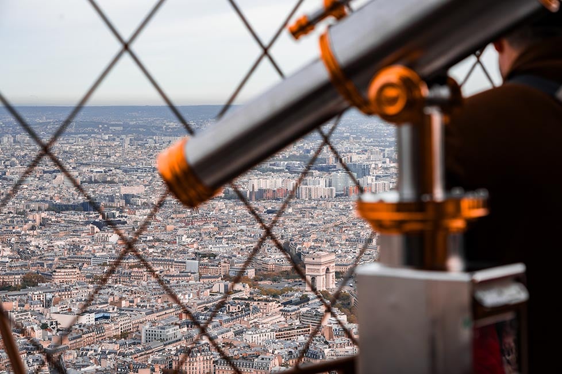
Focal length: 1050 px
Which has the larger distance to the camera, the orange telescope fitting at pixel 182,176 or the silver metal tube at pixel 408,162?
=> the orange telescope fitting
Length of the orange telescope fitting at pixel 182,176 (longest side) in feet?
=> 0.4 ft
